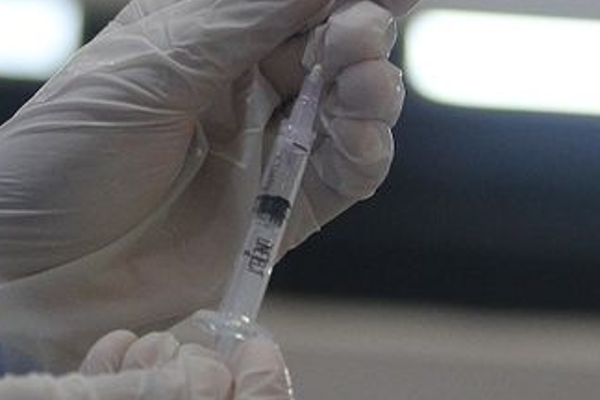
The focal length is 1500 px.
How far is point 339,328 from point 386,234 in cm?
17

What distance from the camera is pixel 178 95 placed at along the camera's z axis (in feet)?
3.09

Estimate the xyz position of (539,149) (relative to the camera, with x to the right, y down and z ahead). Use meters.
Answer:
(0.37, -0.08, 2.29)

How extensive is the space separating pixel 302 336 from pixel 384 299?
0.58 ft

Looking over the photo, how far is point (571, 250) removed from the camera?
7.67ft

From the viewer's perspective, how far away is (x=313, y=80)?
3.08ft

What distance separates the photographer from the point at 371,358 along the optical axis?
221 cm

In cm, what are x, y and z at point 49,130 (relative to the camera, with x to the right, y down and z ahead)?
(-16, -4, 95)

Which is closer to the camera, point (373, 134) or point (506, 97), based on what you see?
point (373, 134)

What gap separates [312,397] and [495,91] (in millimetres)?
537

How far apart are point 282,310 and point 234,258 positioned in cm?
133

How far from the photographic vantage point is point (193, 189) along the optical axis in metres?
1.03

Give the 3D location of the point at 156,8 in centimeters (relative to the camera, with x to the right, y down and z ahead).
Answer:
(-10, -13, 104)

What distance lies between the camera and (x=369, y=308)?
2.36m

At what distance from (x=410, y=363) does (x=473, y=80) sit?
44 centimetres

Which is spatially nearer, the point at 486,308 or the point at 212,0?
the point at 212,0

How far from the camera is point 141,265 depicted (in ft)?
3.31

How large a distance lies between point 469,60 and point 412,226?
0.27 meters

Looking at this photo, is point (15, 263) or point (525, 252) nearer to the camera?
point (15, 263)

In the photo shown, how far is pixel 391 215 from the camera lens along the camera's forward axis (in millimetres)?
2329

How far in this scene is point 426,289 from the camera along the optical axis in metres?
2.36
